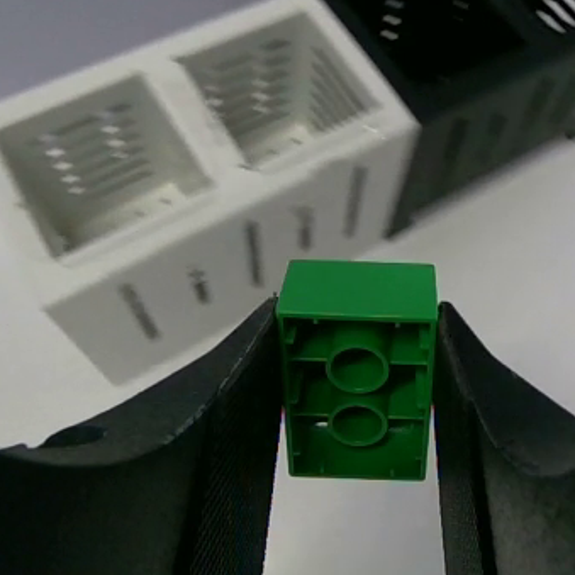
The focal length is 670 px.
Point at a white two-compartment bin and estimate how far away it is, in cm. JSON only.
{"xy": [156, 182], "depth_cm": 40.4}
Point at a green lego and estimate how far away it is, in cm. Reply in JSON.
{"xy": [357, 321], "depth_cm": 13.4}
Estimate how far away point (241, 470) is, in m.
0.099
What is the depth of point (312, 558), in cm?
34.9
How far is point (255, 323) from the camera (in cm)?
12.6
